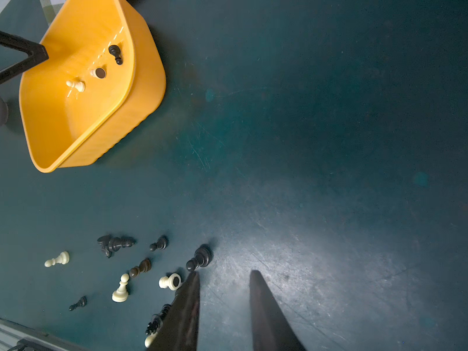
**What depth direction, closer to the camera or farther from it, takes the dark pawn at pixel (x=204, y=256) to the toppled white pawn at pixel (x=63, y=259)?**
farther

**In relation to the toppled white pawn at pixel (x=63, y=259), is the dark pawn at pixel (x=204, y=256) right or left in the image?**
right

